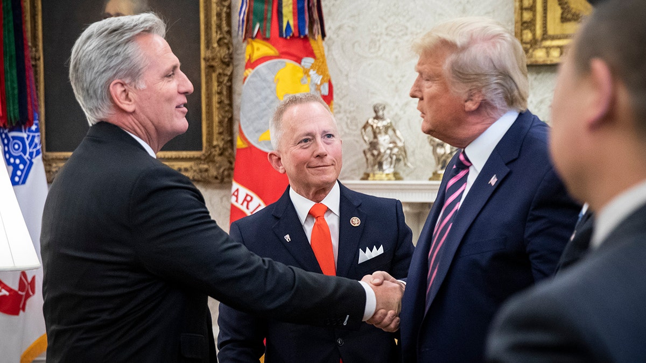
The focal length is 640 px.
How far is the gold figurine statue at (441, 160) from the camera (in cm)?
466.8
